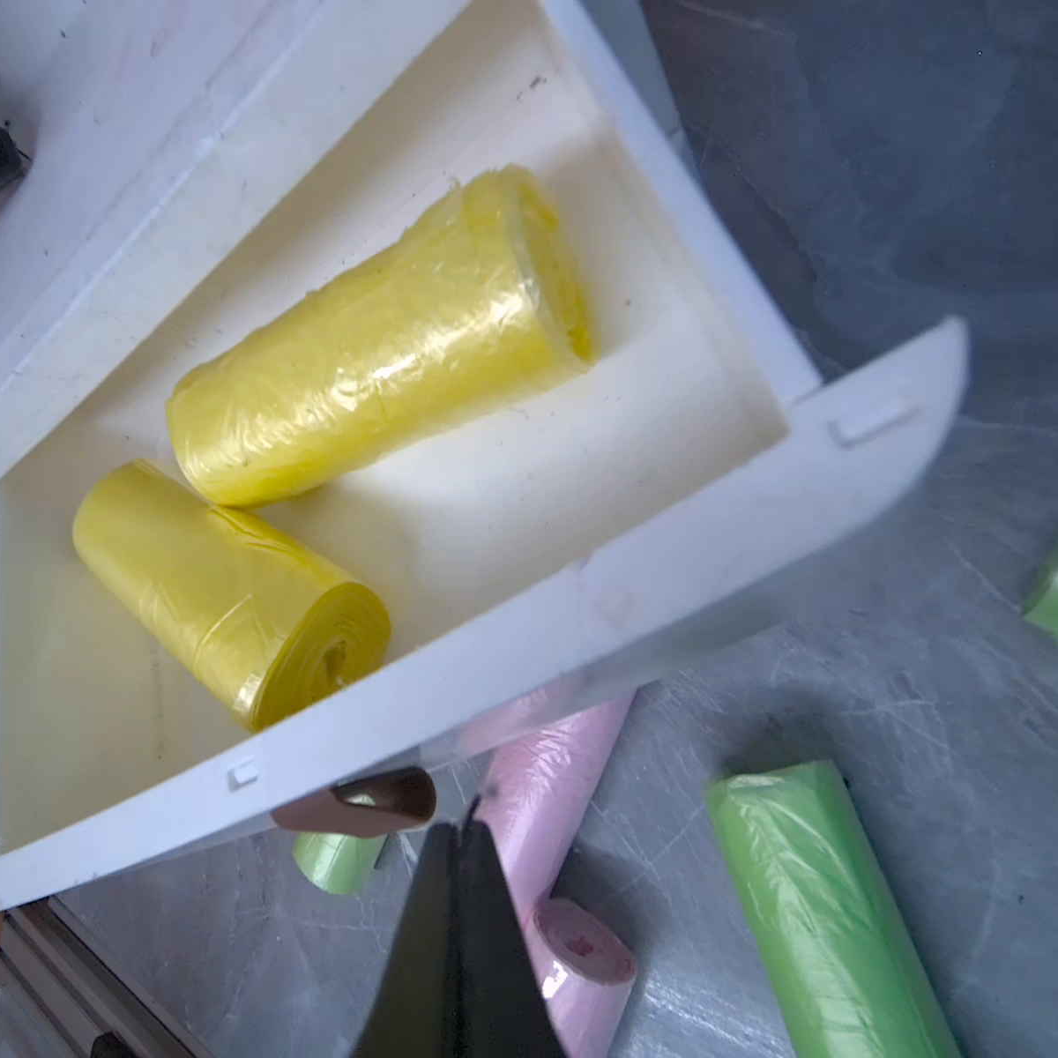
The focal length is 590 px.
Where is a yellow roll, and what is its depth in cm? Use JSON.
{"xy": [448, 328], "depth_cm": 13.6}
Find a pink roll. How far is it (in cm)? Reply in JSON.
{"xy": [541, 773], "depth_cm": 27.0}
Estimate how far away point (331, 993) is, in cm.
36.1
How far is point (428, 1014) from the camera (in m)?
0.060
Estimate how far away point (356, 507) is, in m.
0.198
